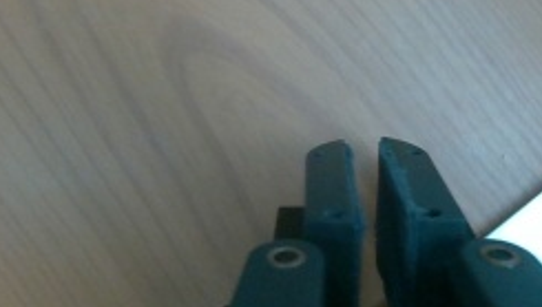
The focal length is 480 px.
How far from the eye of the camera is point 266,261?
7.0 cm

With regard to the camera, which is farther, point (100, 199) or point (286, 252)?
point (100, 199)

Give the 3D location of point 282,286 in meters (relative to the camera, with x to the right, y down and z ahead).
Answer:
(0.002, 0.018, 0.065)

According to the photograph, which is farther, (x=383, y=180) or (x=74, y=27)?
(x=74, y=27)

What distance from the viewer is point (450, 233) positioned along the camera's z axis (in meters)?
0.073

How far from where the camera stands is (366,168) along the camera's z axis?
0.395 ft

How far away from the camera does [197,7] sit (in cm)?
13.3

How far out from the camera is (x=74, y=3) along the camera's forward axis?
0.141 m

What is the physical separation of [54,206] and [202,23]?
64 millimetres

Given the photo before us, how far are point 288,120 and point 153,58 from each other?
4.1 cm

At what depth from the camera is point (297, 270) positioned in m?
0.068

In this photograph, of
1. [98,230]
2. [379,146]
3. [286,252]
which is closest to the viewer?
[286,252]

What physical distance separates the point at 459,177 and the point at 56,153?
0.108m

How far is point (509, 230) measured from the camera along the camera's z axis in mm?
110

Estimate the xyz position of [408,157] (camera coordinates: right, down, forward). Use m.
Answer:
(0.026, 0.001, 0.090)

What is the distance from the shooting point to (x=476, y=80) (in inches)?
4.57

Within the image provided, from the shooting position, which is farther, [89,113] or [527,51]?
[89,113]

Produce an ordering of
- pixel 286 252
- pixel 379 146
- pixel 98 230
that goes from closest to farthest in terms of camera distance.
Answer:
pixel 286 252 → pixel 379 146 → pixel 98 230

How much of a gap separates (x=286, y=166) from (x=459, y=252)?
6.1cm

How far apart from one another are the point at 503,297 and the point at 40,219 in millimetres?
121

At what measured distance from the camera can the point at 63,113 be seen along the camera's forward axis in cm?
13.9

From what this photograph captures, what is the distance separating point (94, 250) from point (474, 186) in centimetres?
10.1

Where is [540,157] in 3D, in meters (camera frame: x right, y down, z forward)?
(0.066, 0.001, 0.111)
